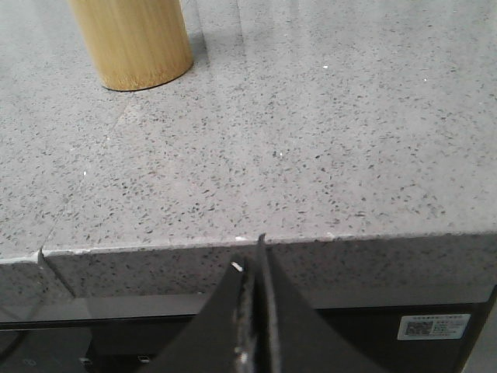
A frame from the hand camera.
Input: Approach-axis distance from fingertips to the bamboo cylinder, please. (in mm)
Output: 197 mm
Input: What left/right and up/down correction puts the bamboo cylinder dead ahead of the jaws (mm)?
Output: left 87 mm, then up 66 mm
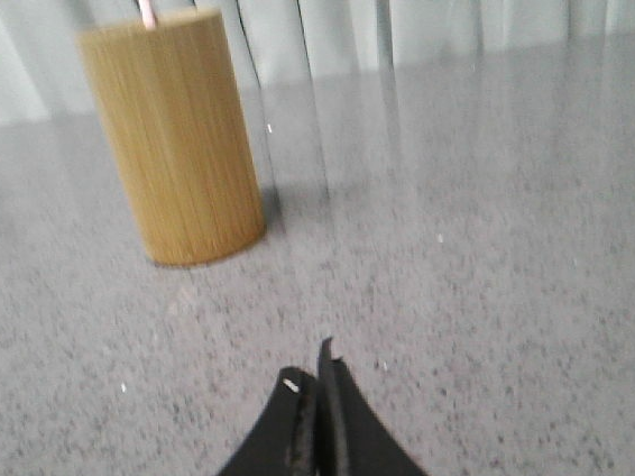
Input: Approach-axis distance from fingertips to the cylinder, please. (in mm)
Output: 201 mm
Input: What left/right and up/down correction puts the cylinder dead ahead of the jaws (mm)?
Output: left 72 mm, then up 27 mm
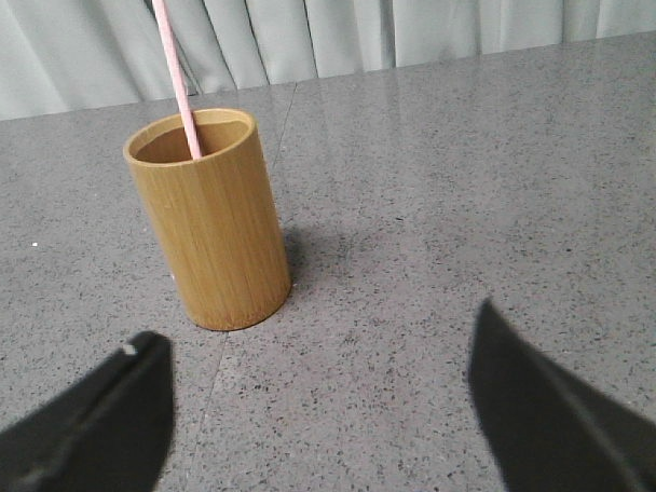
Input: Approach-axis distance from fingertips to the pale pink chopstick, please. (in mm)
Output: 249 mm
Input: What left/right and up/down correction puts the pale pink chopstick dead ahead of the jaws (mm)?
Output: left 89 mm, then up 45 mm
